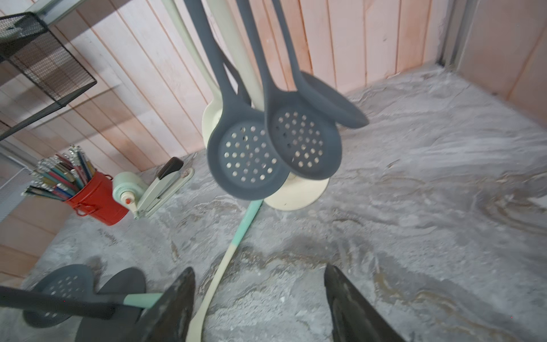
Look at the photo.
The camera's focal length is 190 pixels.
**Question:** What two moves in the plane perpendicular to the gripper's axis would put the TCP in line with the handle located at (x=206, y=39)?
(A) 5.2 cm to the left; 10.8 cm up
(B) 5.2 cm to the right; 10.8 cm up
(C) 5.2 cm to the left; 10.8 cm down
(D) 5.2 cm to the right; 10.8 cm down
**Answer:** (A)

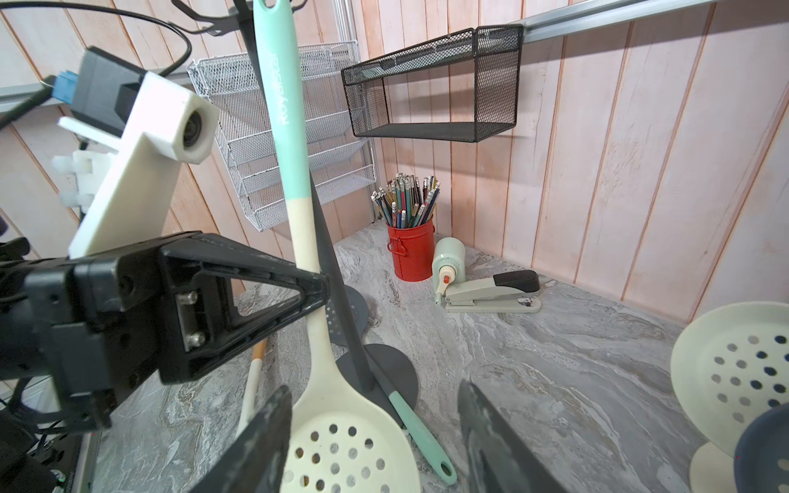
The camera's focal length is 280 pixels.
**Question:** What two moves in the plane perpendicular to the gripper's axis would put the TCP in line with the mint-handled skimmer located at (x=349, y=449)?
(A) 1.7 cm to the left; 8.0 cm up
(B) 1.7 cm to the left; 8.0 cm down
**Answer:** (B)

